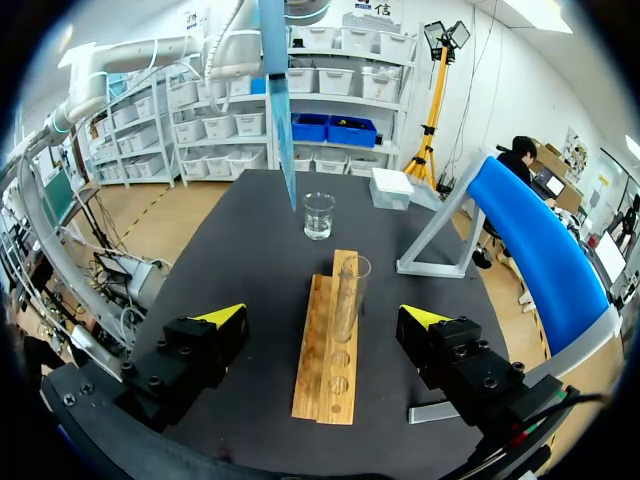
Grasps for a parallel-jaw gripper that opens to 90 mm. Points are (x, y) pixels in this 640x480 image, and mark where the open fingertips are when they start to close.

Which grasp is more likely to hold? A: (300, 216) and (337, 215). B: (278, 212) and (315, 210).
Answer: A

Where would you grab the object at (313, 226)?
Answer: [[298, 212], [338, 214]]

